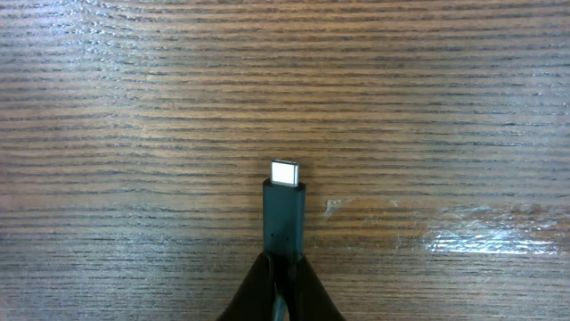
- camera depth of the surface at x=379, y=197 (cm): 8.9
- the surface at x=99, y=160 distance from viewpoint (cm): 8.7
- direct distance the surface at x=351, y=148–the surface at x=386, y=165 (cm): 1.2
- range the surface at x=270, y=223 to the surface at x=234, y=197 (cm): 1.4
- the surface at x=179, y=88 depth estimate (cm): 8.0
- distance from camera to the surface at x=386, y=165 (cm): 8.6
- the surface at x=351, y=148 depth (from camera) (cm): 8.4
